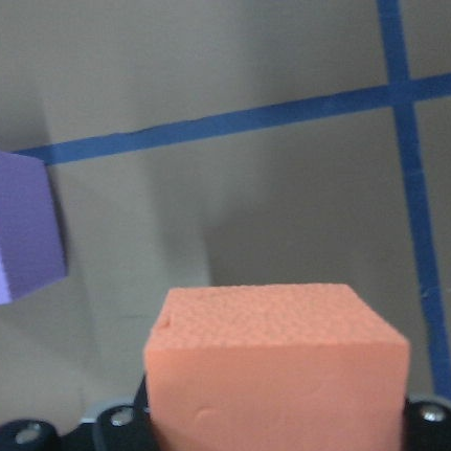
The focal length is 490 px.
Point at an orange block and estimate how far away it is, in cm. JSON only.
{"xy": [276, 382], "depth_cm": 10.3}
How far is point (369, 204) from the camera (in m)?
0.231
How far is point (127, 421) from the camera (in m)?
0.107
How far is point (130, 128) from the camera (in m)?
0.236
